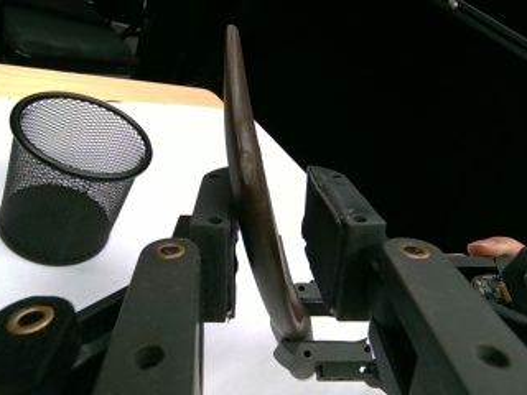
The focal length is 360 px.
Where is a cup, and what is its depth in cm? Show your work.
Position in the image: (79, 157)
Edges: (63, 264), (86, 96)
Apparent size = √((86 - 63)² + (264 - 96)²) = 170 px
Real size ≈ 12.7 cm
Distance from the camera = focal length × real size / apparent size = 360 × 12.7 / 170 = 26.9 cm
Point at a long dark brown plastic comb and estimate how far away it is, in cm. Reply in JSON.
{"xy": [249, 206], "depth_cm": 9.2}
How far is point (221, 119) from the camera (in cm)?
58.9
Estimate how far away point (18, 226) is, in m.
0.24
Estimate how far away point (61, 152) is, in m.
0.28
